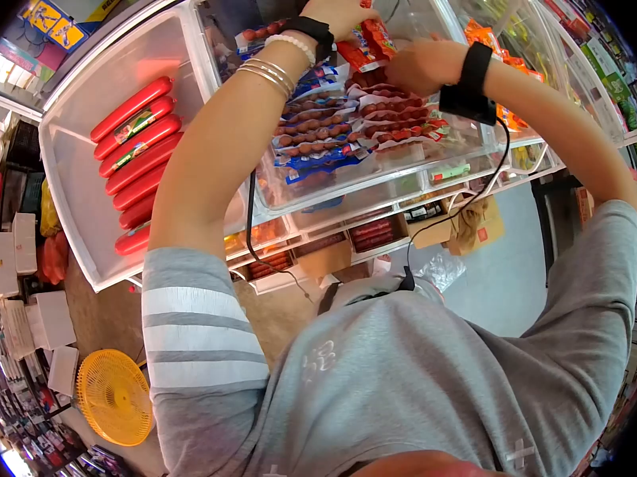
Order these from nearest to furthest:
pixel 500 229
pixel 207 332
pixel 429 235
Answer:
pixel 207 332, pixel 429 235, pixel 500 229

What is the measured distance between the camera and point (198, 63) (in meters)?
0.186

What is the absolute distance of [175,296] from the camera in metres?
0.144

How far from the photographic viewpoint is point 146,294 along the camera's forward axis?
5.76 inches

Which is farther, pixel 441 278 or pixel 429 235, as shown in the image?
pixel 441 278

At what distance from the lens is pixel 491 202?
41.86 inches

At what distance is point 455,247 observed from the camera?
1.078 m

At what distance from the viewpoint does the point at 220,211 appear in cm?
18.0

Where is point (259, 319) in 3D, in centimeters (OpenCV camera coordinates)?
(-36.1, 49.9, 141.9)

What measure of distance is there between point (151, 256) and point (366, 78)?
36.4cm

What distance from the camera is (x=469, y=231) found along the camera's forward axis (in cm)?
104.3

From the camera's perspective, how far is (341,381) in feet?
0.680

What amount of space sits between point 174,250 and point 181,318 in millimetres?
49

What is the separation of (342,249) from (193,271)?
78.5 centimetres

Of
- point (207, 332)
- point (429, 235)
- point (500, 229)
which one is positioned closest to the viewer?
point (207, 332)

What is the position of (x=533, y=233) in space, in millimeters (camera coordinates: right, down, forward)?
(1480, -50, 1198)

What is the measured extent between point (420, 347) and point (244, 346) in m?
0.168

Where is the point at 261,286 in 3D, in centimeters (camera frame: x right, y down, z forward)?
(-24.1, 20.5, 100.7)

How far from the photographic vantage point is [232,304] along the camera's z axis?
0.178m

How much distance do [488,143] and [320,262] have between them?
2.484 feet

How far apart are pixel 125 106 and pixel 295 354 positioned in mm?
453

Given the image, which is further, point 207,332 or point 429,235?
point 429,235
